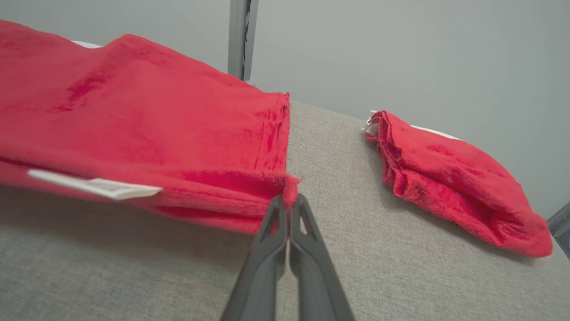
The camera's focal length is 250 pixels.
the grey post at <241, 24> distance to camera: 64.6 cm
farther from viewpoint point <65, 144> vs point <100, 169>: point <65, 144>
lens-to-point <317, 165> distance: 24.1 cm
